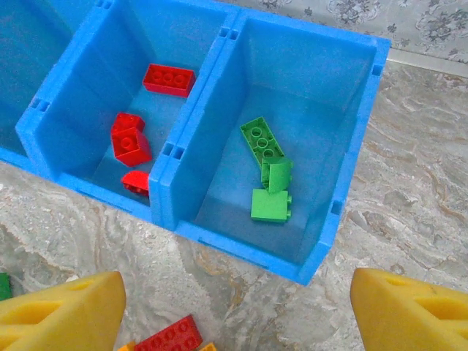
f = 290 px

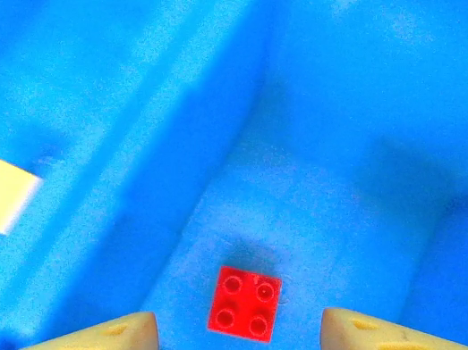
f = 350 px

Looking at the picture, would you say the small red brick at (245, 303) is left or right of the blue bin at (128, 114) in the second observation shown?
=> Right.
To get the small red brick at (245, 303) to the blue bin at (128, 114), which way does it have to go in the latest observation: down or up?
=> Up.
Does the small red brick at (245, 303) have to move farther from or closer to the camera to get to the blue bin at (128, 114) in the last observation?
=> Closer.
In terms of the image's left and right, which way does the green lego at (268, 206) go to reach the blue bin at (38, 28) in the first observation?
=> Left.
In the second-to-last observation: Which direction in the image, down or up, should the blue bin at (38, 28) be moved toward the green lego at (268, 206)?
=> Down.
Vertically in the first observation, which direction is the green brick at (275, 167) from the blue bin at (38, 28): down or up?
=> Down.
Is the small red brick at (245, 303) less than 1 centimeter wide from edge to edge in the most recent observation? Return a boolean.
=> False
